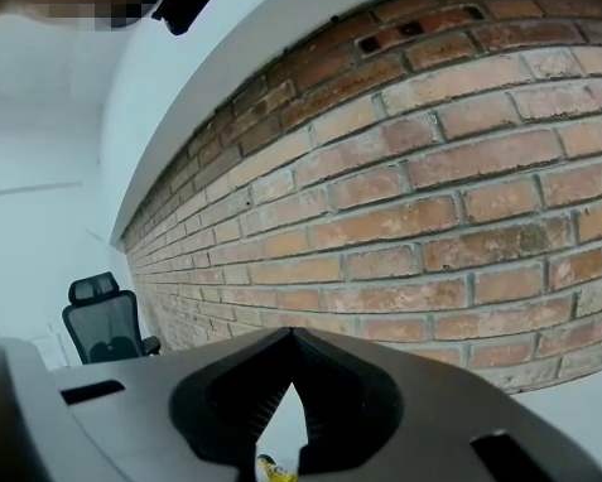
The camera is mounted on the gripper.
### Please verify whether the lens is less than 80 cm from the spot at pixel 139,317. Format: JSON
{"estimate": false}

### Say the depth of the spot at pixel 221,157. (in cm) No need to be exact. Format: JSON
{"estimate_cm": 44}

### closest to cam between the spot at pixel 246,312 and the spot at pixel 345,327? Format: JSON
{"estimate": "spot at pixel 345,327"}

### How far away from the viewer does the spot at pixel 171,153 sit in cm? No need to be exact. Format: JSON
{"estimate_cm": 48}

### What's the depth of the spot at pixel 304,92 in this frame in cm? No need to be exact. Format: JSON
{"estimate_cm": 29}

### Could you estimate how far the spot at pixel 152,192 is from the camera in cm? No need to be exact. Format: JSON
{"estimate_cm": 76}

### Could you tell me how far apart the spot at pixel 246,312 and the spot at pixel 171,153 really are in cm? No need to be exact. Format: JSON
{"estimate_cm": 52}

